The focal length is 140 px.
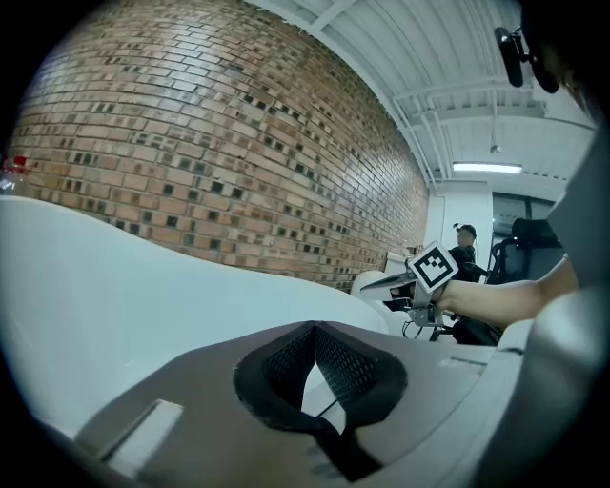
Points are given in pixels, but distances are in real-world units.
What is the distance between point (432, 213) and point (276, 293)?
11.488 feet

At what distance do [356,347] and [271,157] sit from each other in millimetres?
766

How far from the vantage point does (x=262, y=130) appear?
57.3 cm

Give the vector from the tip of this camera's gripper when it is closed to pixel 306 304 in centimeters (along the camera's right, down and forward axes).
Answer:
(-1.0, 26.8, 63.0)

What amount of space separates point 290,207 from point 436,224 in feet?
10.730

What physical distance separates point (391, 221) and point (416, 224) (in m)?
1.089

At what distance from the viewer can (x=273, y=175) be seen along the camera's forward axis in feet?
2.140

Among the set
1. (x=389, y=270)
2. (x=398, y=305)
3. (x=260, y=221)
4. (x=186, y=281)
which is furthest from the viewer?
(x=389, y=270)

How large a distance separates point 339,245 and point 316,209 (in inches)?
12.74

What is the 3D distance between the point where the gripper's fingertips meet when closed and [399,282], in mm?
210

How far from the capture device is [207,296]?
50.2cm

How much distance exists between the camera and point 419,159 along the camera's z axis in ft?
6.265

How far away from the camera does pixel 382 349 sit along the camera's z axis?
0.060 meters

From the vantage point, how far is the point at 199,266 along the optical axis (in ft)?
1.619

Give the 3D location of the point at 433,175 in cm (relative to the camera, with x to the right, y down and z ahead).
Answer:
(260.2, -142.3, 223.9)

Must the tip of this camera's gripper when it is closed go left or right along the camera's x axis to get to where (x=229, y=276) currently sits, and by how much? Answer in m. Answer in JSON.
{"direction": "left", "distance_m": 0.336}

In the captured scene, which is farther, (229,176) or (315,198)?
(315,198)

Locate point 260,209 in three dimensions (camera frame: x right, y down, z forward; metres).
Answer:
(-0.217, -0.167, 0.650)

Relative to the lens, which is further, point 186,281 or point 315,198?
point 315,198

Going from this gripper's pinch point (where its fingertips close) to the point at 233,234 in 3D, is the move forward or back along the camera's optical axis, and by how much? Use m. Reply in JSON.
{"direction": "forward", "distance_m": 0.488}

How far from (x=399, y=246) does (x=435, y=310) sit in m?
1.797

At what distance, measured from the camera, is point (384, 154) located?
1219 mm

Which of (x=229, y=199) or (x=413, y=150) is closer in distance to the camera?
(x=229, y=199)

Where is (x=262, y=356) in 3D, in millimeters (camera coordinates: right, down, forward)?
(-21, 54, 57)

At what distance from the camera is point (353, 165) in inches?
37.96

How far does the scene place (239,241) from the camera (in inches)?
24.40

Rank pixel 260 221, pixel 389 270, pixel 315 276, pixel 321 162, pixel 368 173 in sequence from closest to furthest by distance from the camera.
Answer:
pixel 260 221 < pixel 321 162 < pixel 315 276 < pixel 368 173 < pixel 389 270
